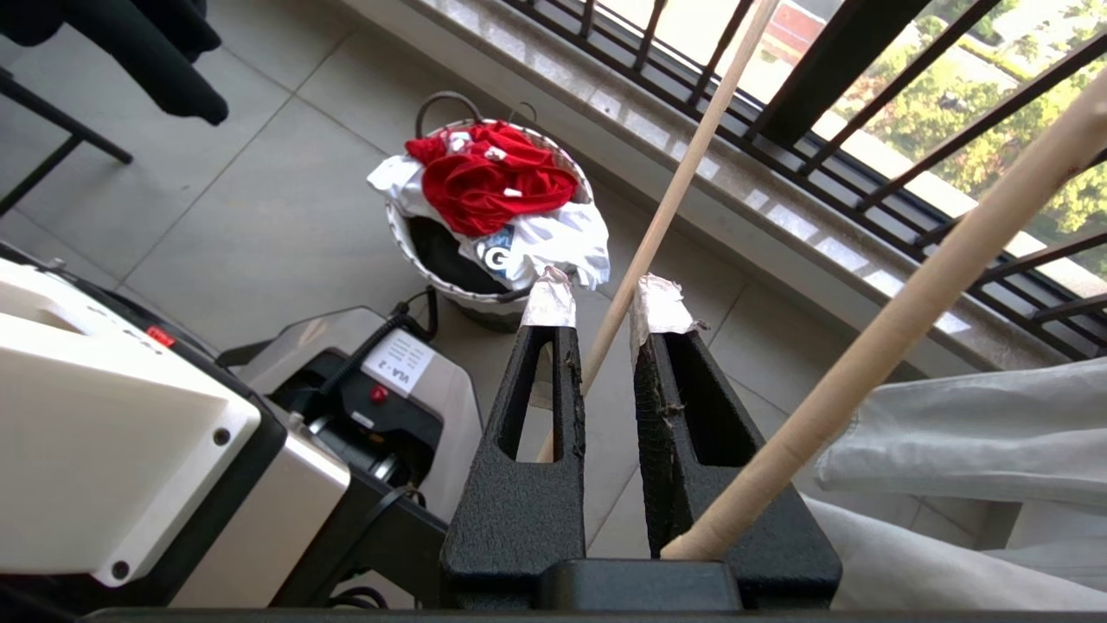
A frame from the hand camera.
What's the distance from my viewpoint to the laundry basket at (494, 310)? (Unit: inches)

It's about 40.9 in away.

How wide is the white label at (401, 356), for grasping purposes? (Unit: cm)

9.9 cm or so.

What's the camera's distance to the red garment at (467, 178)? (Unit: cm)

94.0 cm.

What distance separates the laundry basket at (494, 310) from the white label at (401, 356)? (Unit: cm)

Straight line: 18.7 cm.

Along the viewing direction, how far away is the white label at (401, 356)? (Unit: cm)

102.8 cm or so.

